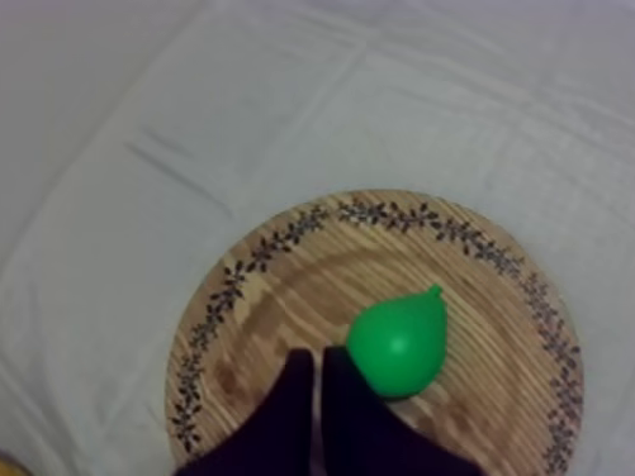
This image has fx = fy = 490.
what's the real distance the pear @ 398,346 to the spot at pixel 494,366
Reply in plain English. Answer: Straight-line distance, the pear @ 398,346 to the spot at pixel 494,366: 3.5 in.
Need depth of the spot at pixel 494,366 from the camera. Reply in plain English. Answer: The spot at pixel 494,366 lies at roughly 13.8 in from the camera.
Measured from the camera, is the spot at pixel 161,224 farther than the pear @ 398,346? Return a boolean. Answer: true
distance from camera to the spot at pixel 34,296? Reply in plain English. Answer: The scene depth at the spot at pixel 34,296 is 18.6 in.
Can you tell how far the spot at pixel 15,320 is from the camera? Reply in plain English. Answer: The camera is separated from the spot at pixel 15,320 by 18.4 in.
Let me check the distance from the spot at pixel 146,429 to the spot at pixel 34,296. Reply in plain English. Answer: A straight line from the spot at pixel 146,429 to the spot at pixel 34,296 would be 8.1 in long.
what's the real distance the spot at pixel 161,224 to the spot at pixel 384,138
Reply in plain English. Answer: The real-world distance between the spot at pixel 161,224 and the spot at pixel 384,138 is approximately 9.1 in.
